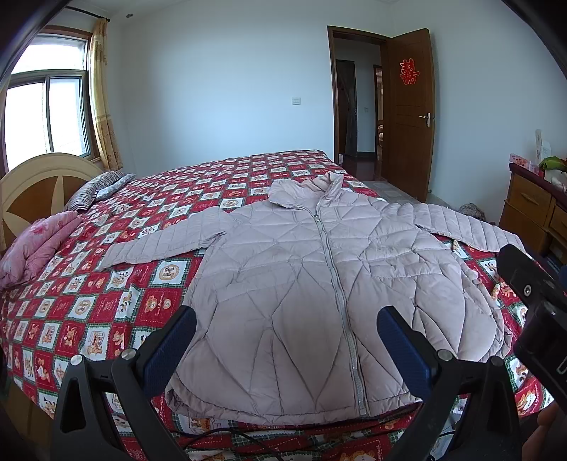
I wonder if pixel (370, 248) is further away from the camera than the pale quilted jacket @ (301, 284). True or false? true
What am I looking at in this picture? A bedroom where a quilted, zip-up jacket is spread out on a large bed with a patterned cover, with black gripper parts at the edges of the view.
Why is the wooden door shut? It isn't shut; it's open.
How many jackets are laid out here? Just one.
